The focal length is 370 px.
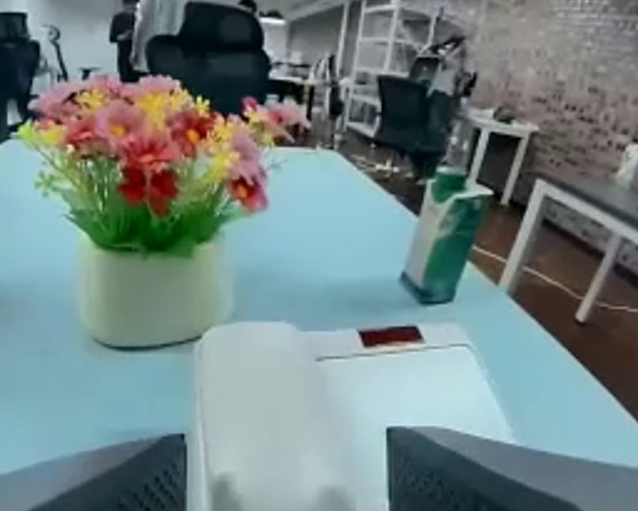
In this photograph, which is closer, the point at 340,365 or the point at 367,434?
the point at 367,434

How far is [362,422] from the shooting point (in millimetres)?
167

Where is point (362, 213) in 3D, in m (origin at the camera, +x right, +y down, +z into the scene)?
(0.067, -0.065, 0.576)

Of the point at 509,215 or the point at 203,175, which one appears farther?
the point at 509,215

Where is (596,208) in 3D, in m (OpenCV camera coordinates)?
(0.899, -0.149, 1.070)

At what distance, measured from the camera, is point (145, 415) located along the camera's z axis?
21.3 cm

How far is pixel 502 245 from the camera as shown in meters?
2.576

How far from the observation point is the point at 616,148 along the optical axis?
2493 mm

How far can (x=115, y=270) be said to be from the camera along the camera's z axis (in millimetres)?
233

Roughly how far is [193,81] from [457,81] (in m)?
2.940

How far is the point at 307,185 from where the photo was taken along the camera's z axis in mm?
656

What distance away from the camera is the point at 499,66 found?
3439 mm

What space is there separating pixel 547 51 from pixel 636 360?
2.766 meters

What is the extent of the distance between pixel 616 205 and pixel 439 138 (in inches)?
91.65

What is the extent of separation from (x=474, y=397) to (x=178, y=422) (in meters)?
0.174

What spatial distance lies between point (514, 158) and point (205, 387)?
12.596 feet

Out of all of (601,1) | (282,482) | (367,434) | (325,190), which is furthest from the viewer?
(601,1)

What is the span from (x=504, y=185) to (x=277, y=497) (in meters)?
3.907

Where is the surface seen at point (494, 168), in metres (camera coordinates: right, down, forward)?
(1.770, -0.871, 3.566)

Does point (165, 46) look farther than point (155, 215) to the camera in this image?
Yes

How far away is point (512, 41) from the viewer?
3240 millimetres

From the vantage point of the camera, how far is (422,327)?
22.1cm

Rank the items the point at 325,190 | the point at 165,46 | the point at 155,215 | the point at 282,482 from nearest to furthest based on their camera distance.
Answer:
the point at 282,482 → the point at 155,215 → the point at 325,190 → the point at 165,46
